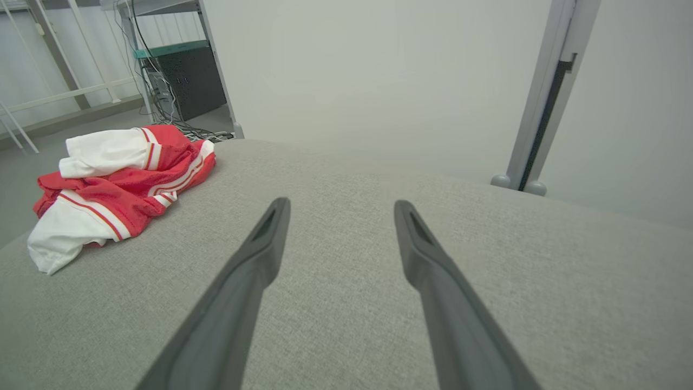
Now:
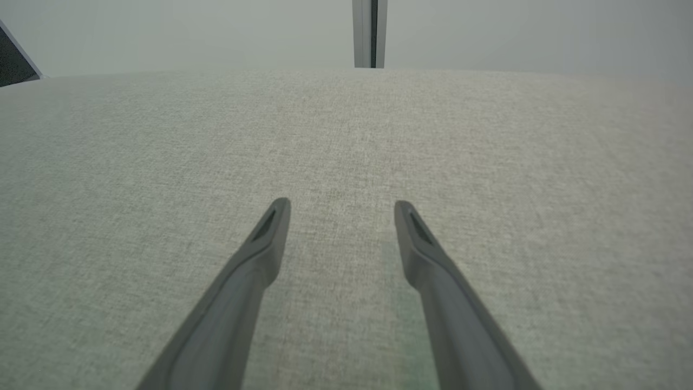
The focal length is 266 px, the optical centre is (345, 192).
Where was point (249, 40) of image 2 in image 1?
[411, 134]
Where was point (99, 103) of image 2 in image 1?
[337, 191]
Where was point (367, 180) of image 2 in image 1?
[610, 349]
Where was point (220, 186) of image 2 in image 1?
hidden
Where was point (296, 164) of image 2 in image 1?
[540, 313]
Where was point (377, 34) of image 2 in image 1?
[538, 150]
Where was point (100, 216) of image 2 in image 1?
[390, 314]
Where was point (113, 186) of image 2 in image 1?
[389, 287]
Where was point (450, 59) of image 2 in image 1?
[614, 186]
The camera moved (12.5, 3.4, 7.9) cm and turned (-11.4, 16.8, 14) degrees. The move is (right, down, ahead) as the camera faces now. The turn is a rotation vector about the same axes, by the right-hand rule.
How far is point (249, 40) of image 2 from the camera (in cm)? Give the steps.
Match in image 1: (411, 134)
Lens distortion: small
With the camera's turn undone = (411, 134) rotated by (11.4, -16.8, -14) degrees = (311, 72)
Parallax in x = 311 - 249 = 62 px
Pixels from centre = 311 - 345 = -34 px
Depth = (focal length * move right - pixels from centre * move ahead) / parallax = (266 * 12.5 - (-34) * 7.9) / 62 = (3325 - (-268.6)) / 62 = 3593.6 / 62 = 58.0 cm
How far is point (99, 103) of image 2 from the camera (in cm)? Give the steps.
Match in image 1: (337, 191)
Lens distortion: too large to triangulate
Depth ~ 25.6 cm
